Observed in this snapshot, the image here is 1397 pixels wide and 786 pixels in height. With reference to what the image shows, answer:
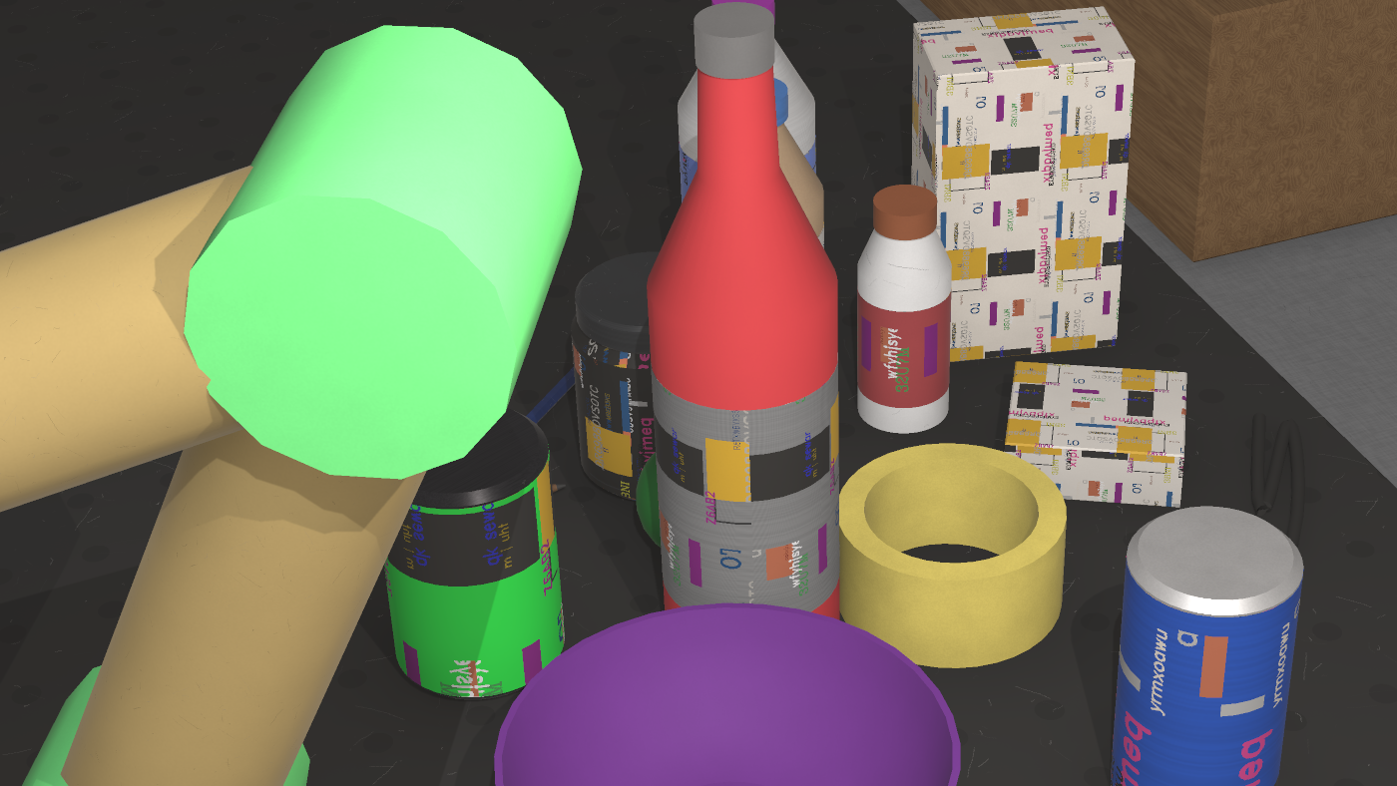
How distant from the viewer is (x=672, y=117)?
60.61 inches

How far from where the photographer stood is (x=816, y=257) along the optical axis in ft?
3.316

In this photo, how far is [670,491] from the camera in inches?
41.78

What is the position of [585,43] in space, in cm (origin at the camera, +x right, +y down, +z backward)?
(-7.1, -22.0, -162.5)

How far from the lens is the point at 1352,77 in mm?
2487

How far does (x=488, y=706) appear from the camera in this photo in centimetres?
110.4

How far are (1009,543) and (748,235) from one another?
0.252m

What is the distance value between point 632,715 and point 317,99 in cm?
46.1

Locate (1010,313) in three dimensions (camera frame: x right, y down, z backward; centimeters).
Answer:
(15.7, -4.0, -129.8)

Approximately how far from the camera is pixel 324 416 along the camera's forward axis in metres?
0.642

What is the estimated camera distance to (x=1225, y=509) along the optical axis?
3.278 ft

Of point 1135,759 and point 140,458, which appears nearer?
point 140,458

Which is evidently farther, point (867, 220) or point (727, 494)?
point (867, 220)

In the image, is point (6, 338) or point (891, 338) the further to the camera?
point (891, 338)

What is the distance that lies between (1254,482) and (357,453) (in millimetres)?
659

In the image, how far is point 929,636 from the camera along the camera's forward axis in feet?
3.629

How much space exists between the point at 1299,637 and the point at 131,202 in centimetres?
71.7
